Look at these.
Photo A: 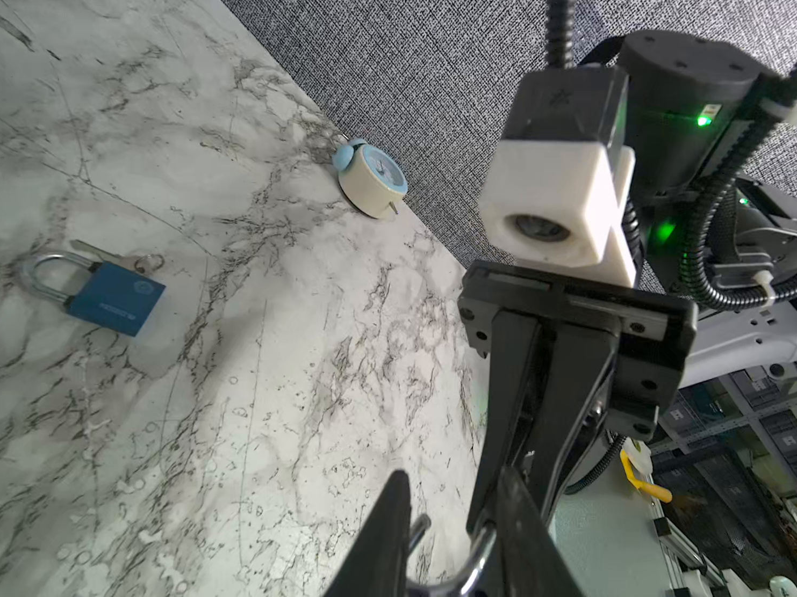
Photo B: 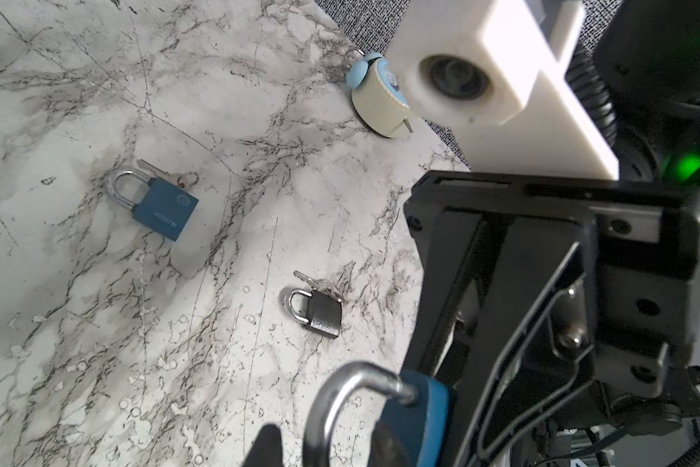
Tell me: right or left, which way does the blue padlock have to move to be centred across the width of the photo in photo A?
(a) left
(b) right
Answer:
(b) right
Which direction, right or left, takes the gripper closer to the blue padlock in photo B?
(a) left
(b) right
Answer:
(a) left
